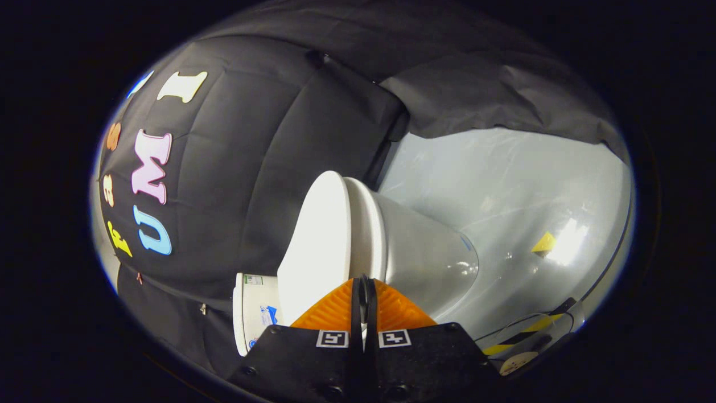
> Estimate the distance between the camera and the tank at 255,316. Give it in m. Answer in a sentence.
The tank at 255,316 is at a depth of 0.374 m.
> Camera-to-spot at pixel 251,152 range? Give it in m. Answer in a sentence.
The camera's distance to the spot at pixel 251,152 comes out to 0.677 m.
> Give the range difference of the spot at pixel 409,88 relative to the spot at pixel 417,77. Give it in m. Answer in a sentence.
The extra depth of the spot at pixel 409,88 over the spot at pixel 417,77 is 0.095 m.
